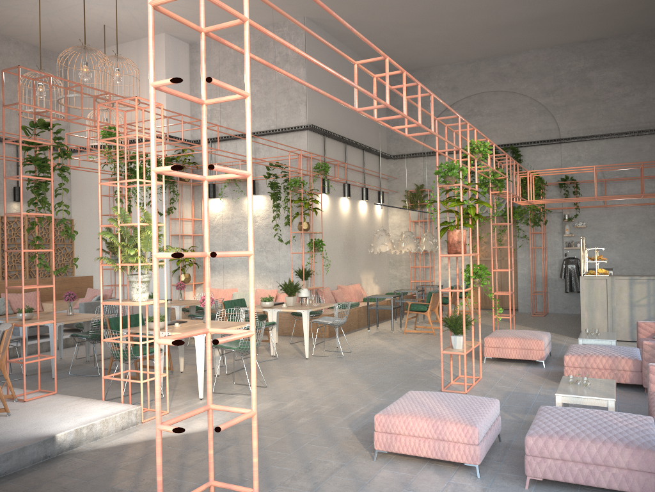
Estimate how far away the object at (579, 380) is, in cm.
572.3
